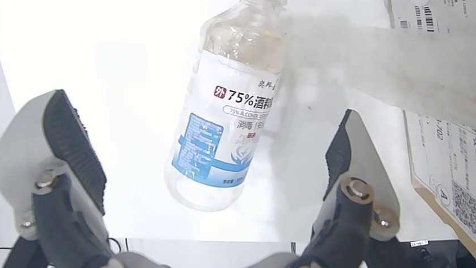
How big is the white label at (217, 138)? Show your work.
True span: about 8.7 cm
Edges: (203, 184), (241, 63)
Apparent span = sqrt((241 - 203)^2 + (184 - 63)^2) = 127 px
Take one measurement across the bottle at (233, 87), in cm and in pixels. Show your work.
True span: about 5.7 cm
Edges: (192, 76), (274, 98)
Apparent span = sqrt((274 - 192)^2 + (98 - 76)^2) = 85 px
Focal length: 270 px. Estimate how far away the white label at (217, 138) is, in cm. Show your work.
Depth = focal length * true span / apparent span = 270 * 8.7 / 127 = 18.5 cm
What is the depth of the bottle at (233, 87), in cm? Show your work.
Depth = focal length * true span / apparent span = 270 * 5.7 / 85 = 18.1 cm
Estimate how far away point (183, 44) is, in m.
0.233
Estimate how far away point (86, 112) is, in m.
0.268
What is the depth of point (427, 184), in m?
0.195
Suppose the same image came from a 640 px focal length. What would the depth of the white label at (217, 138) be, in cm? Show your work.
Depth = focal length * true span / apparent span = 640 * 8.7 / 127 = 43.8 cm
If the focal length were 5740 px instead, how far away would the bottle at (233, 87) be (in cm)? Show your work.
Depth = focal length * true span / apparent span = 5740 * 5.7 / 85 = 384.9 cm
